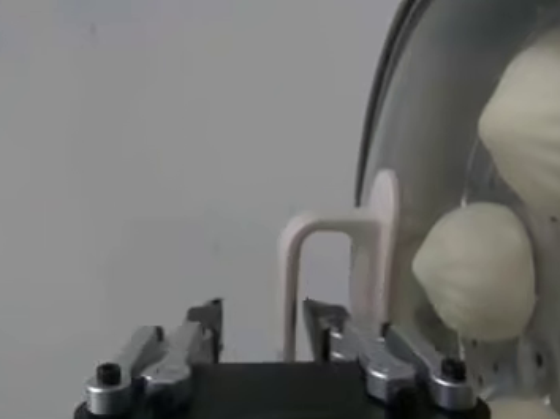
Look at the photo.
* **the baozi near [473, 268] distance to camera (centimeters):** 26.7
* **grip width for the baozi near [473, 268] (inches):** 2.4
